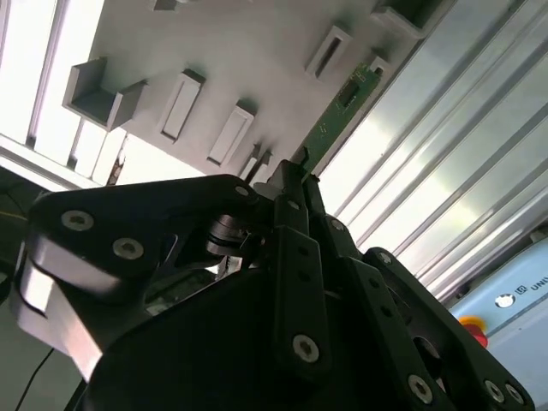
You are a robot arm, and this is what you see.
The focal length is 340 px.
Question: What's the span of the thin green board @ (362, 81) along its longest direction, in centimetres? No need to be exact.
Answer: Approx. 5 cm.

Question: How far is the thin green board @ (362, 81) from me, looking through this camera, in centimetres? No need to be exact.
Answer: Approx. 16 cm.

